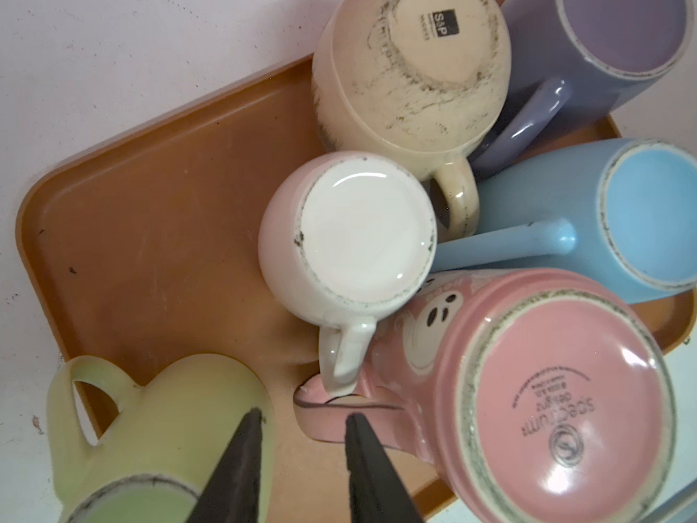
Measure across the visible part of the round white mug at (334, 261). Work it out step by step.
True size ≈ 6.2 cm
Opposite edges: (263, 215), (402, 305)
Size in the image = sqrt((402 - 263)^2 + (305 - 215)^2) = 166 px
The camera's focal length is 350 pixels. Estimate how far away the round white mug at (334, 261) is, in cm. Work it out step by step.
Depth = focal length * true size / size in the image = 350 * 6.2 / 166 = 13.1 cm
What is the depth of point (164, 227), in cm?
21.6
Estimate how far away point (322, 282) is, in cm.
12.5
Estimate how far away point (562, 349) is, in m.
0.120
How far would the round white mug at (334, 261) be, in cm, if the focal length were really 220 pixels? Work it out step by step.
Depth = focal length * true size / size in the image = 220 * 6.2 / 166 = 8.2 cm
